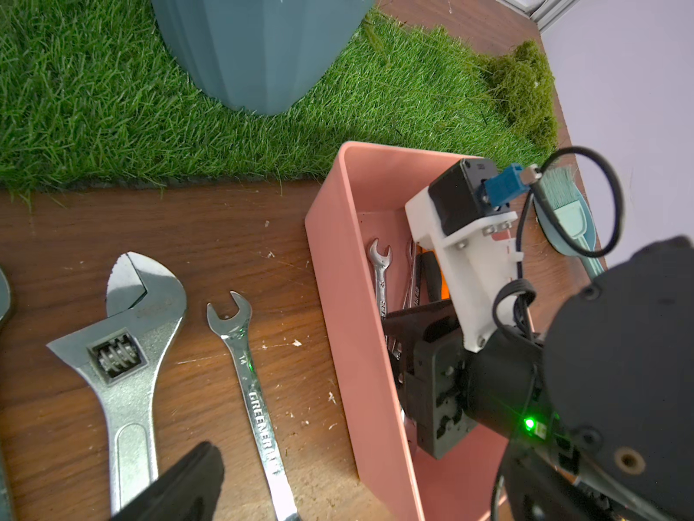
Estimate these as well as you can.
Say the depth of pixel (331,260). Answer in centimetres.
Approximately 21.2cm.
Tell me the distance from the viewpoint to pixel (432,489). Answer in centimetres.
Approximately 21.4cm.
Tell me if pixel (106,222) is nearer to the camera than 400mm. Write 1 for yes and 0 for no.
1
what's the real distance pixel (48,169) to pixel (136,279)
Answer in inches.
Approximately 2.8in.
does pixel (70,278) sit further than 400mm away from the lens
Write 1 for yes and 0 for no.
0
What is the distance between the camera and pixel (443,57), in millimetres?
Approximately 364mm.
